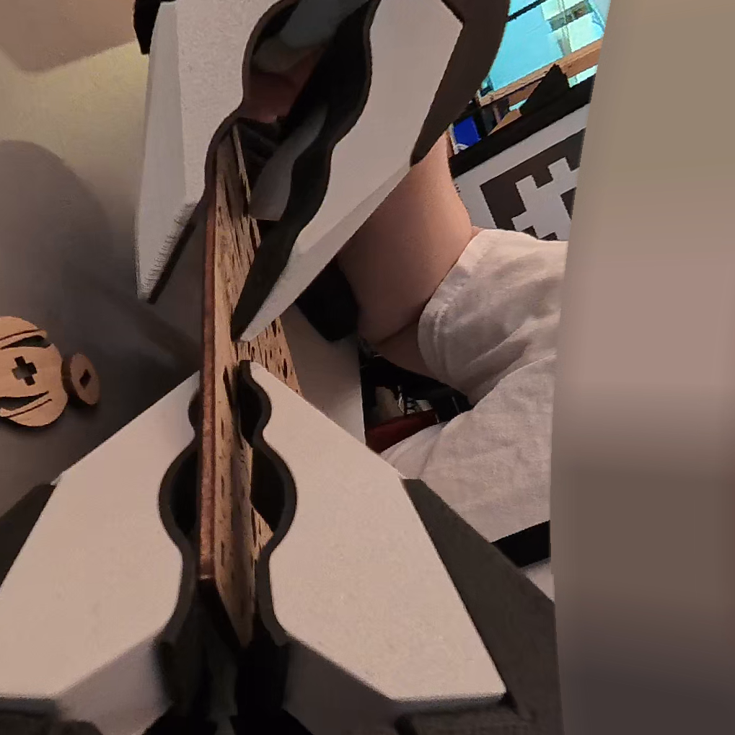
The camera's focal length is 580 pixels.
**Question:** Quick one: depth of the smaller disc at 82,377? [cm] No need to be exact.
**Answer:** Measured from the camera, the smaller disc at 82,377 is 16 cm away.

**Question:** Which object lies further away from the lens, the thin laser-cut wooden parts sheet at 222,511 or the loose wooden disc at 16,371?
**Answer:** Between the thin laser-cut wooden parts sheet at 222,511 and the loose wooden disc at 16,371, the greater distance from the camera belongs to the loose wooden disc.

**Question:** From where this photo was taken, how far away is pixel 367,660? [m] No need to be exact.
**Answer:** From where the picture was taken, pixel 367,660 is about 0.07 m away.

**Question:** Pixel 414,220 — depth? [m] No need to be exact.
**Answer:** Pixel 414,220 is at a depth of 0.38 m.

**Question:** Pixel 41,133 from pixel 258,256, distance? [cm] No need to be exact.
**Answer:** Straight-line distance, pixel 41,133 to pixel 258,256: 10 cm.

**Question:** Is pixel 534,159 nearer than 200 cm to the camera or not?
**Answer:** yes

